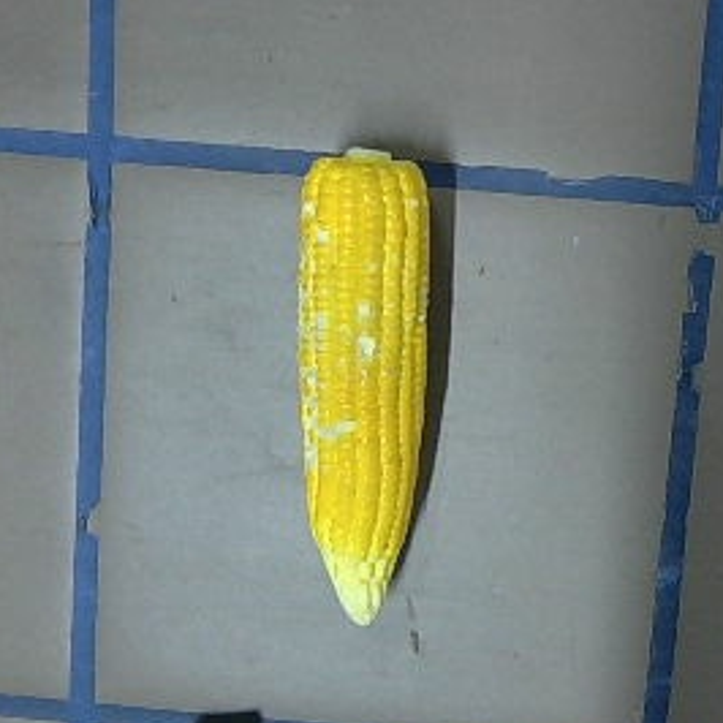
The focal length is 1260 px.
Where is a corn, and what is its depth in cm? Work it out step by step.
Pixel: (368, 376)
Opposite edges: (364, 150), (364, 626)
Size in pixels = 626 - 150 = 476 px
True size ~ 19.2 cm
Depth = focal length * true size / size in pixels = 1260 * 19.2 / 476 = 50.8 cm
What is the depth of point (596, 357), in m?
0.502
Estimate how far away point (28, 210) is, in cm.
49.8
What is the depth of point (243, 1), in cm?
48.3
